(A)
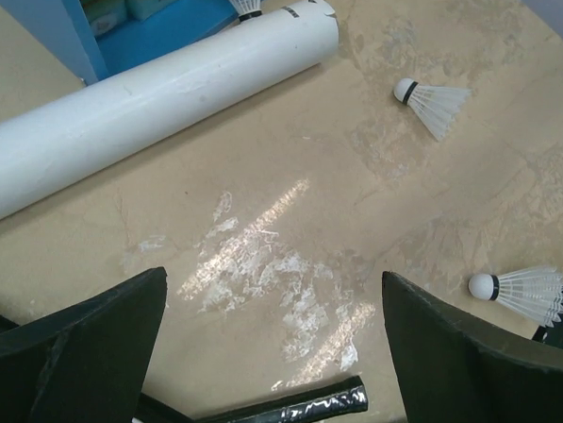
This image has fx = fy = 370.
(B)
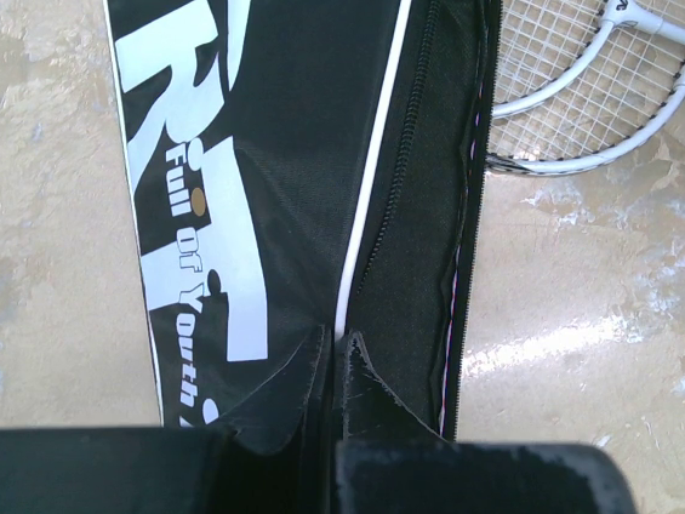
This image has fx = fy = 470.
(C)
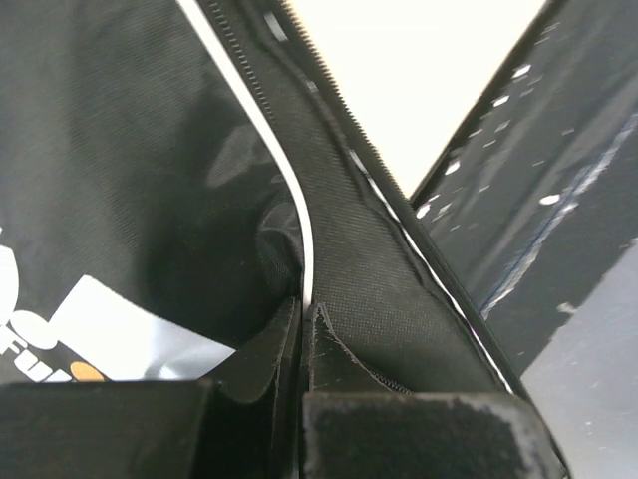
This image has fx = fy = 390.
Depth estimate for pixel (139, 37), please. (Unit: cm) 13.3
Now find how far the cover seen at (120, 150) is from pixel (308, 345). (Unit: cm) 10.4
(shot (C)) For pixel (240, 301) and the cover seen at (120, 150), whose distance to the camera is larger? pixel (240, 301)
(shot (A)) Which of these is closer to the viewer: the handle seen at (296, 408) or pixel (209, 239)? handle seen at (296, 408)
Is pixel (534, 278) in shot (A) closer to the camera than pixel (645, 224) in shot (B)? nope
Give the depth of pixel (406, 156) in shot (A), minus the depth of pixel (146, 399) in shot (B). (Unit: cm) 14.2
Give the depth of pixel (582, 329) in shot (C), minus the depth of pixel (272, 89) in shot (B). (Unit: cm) 3.7
